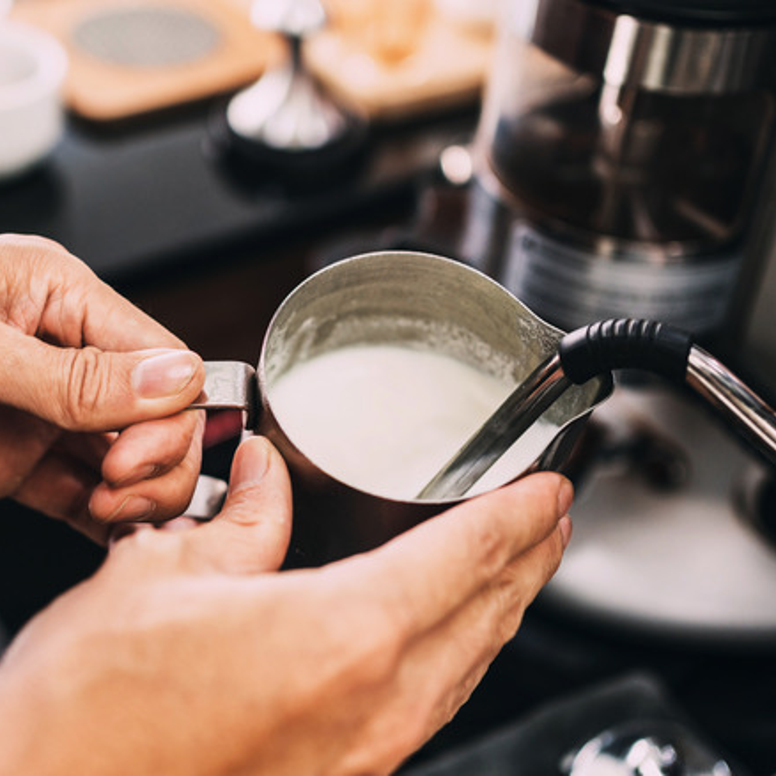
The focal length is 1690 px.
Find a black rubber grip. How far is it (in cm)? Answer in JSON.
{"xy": [626, 349], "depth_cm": 42.8}
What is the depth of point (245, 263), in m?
0.86
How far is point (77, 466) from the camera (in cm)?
60.1
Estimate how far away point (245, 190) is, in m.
0.87
